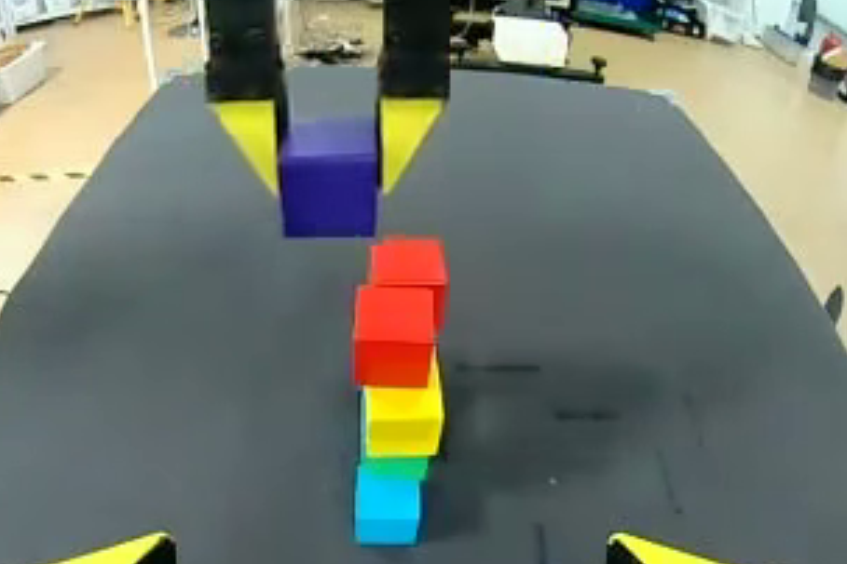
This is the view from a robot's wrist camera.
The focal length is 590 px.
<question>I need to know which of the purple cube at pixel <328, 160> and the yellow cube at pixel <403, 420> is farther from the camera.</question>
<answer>the yellow cube</answer>
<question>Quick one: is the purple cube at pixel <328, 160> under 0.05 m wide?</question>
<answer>yes</answer>
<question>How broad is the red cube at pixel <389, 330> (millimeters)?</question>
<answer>roughly 31 mm</answer>
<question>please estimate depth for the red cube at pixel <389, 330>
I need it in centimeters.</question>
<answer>roughly 22.6 cm</answer>
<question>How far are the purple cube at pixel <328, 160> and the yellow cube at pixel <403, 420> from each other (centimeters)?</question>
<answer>roughly 10.9 cm</answer>
